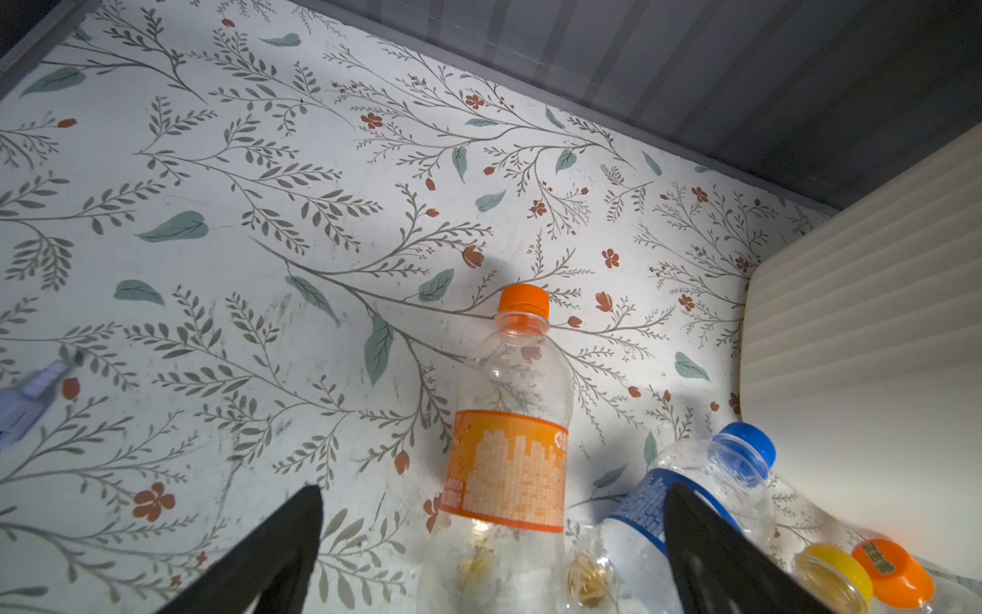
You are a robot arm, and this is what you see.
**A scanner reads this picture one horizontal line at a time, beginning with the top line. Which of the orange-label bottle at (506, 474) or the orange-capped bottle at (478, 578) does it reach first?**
the orange-label bottle

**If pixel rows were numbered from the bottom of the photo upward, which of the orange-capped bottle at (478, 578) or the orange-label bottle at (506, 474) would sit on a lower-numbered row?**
the orange-capped bottle

